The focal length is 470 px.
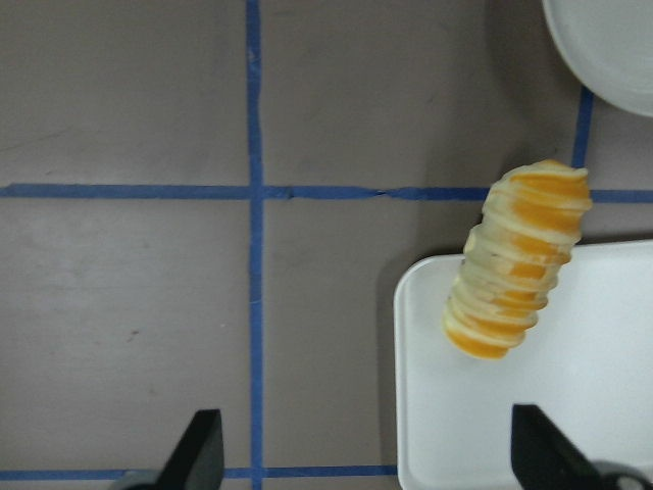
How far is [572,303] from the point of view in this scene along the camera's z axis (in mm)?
375

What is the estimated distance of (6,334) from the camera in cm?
36.0

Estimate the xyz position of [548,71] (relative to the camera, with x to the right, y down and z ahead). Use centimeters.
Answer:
(15.3, -12.0, 33.3)

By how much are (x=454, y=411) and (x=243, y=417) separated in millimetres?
176

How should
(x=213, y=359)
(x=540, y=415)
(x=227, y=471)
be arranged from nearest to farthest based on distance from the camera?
(x=540, y=415) → (x=213, y=359) → (x=227, y=471)

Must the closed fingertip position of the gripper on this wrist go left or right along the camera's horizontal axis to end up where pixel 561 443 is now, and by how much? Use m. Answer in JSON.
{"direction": "right", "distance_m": 0.047}

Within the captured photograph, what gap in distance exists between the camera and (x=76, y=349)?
0.366 meters

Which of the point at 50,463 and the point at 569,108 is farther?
the point at 50,463

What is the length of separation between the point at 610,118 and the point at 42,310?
0.447 metres

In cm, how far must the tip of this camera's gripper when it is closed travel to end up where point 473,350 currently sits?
20.0

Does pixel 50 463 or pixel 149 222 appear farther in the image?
pixel 50 463

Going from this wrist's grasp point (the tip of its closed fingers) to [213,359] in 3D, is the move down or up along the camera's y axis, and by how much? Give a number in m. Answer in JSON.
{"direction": "down", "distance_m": 0.033}

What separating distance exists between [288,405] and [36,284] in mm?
215

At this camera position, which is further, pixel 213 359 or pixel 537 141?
pixel 213 359

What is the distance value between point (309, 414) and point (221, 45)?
290 mm

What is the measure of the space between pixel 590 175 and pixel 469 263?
11.9cm

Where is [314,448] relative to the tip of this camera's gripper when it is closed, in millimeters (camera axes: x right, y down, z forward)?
(-26, 114, 238)

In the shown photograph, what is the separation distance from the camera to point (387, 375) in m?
0.385

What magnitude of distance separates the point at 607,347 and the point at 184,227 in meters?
0.351

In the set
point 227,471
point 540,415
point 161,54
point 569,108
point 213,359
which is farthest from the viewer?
point 227,471

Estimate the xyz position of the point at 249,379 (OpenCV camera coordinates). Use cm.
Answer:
(-6.7, 11.1, 37.9)

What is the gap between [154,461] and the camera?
39.3 centimetres

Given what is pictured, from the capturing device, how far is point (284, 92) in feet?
1.076

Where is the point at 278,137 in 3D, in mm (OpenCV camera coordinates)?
(-39, -74, 335)

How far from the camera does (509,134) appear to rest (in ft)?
1.123

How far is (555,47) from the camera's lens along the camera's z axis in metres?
0.329

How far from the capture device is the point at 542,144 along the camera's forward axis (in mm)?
345
